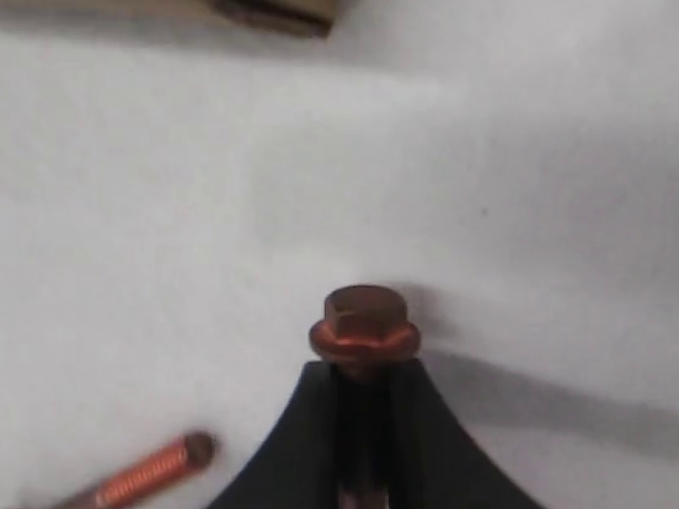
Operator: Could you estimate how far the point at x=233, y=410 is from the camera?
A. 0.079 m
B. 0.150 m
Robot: B
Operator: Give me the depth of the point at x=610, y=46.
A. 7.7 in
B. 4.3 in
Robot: B
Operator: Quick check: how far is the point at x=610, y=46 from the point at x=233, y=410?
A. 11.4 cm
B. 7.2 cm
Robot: A
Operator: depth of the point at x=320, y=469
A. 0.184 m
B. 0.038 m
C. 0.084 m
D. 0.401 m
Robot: C
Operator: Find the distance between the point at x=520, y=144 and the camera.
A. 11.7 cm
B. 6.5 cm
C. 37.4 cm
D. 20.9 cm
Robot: A
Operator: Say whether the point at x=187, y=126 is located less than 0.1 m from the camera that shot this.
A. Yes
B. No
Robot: B
